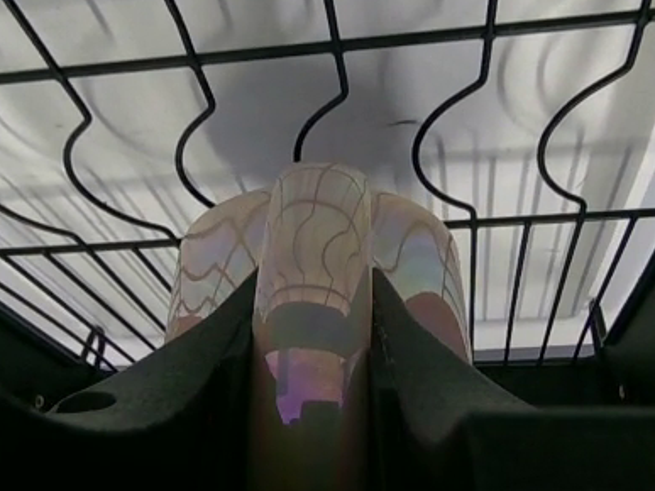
1. Can you tell me which is farther away, the point at [107, 53] or the point at [407, 214]?
The point at [107, 53].
2. Compute the depth of the point at [234, 349] in camera coordinates.
Approx. 9.5 cm.
3. For the point at [173, 378] and the point at [640, 168], which is farther from the camera?
The point at [640, 168].
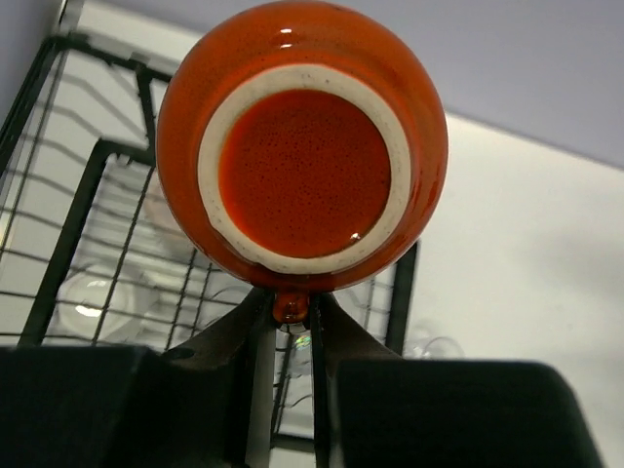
4. Can you tell me which is farther away, the point at [30, 214] or the point at [371, 116]?
The point at [30, 214].
5. Compute the depth of the point at [592, 37] in camera coordinates.
Approx. 46.3 cm.
6. For the point at [99, 281] and the point at [353, 44], which is farther from the camera?
The point at [99, 281].
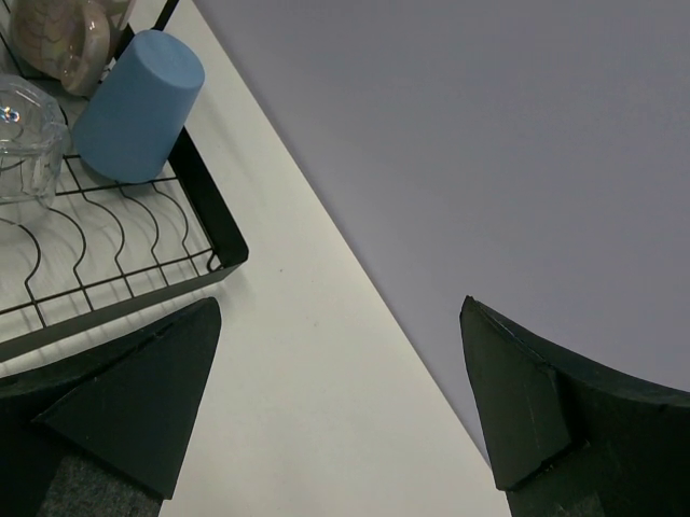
7. Can you tell me which is farther away, the point at [662, 257] or the point at [413, 355]?
The point at [413, 355].
8. Compute the depth of the point at [663, 121] in camera coordinates.
Approx. 41.5 cm.
9. For the point at [106, 163] and the point at [85, 453], which is farther from the camera?
The point at [106, 163].
